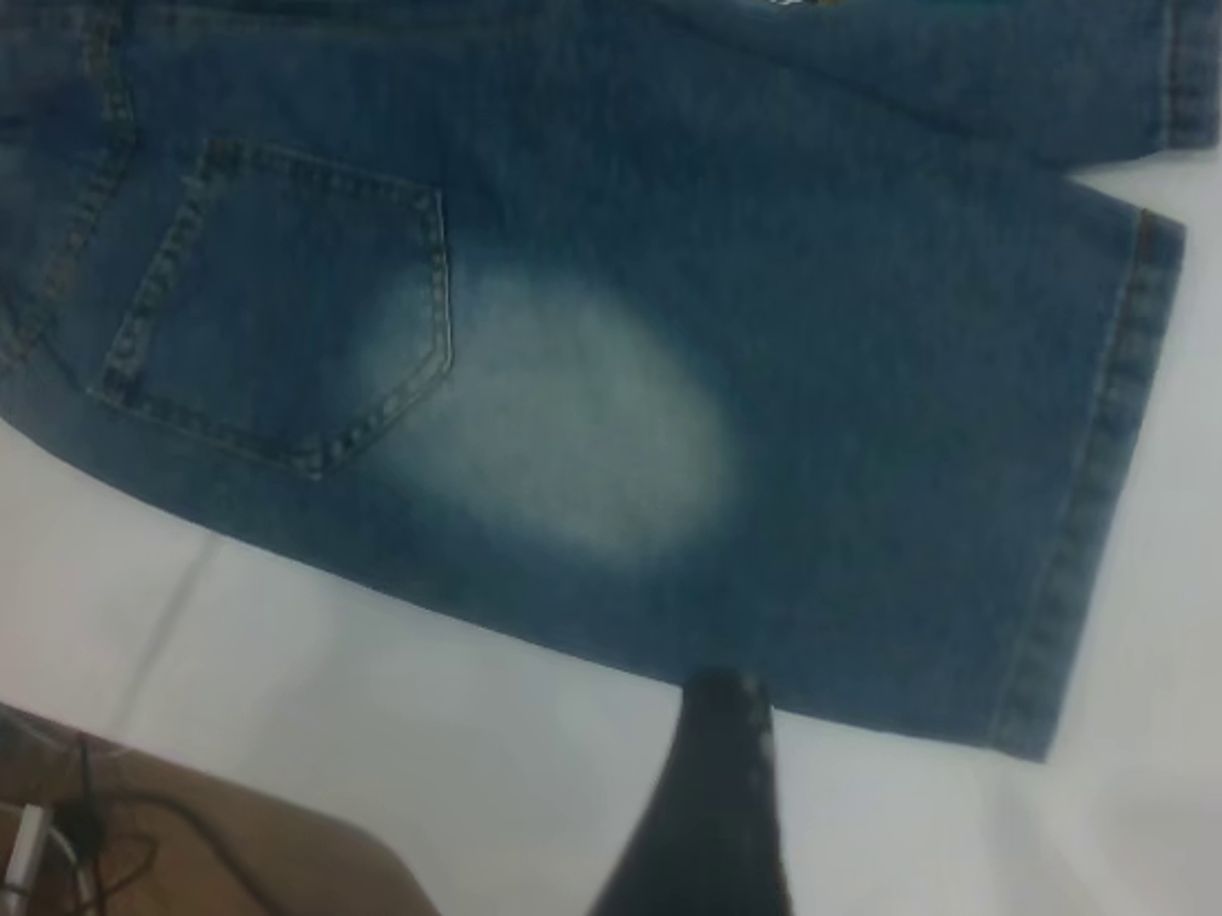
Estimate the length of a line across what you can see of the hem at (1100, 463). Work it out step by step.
Real size ≈ 18.5 cm
Edges: (1014, 754), (1172, 222)
Size in pixels = √((1172 − 1014)² + (754 − 222)²) = 555 px
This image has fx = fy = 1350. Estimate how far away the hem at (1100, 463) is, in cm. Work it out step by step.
Distance = focal length × real size / size in pixels = 1350 × 18.5 / 555 = 45.0 cm
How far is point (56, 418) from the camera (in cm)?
56.2
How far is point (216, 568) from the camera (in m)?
0.53
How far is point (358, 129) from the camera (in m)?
0.55
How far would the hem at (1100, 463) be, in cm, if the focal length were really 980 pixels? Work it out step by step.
Distance = focal length × real size / size in pixels = 980 × 18.5 / 555 = 32.7 cm
